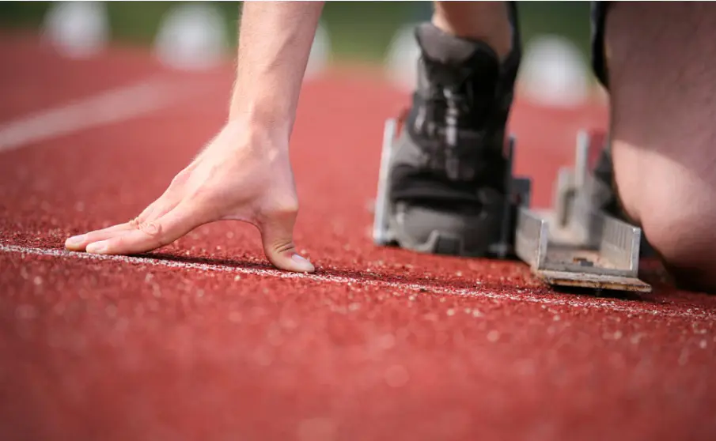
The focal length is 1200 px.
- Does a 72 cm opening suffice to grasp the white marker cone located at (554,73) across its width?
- yes
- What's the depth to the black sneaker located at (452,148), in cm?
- 106.7 cm
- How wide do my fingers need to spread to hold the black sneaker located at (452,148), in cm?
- 9.7 cm
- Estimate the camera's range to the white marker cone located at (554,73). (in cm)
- 500.4 cm
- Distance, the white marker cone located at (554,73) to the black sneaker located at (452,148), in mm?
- 4043 mm
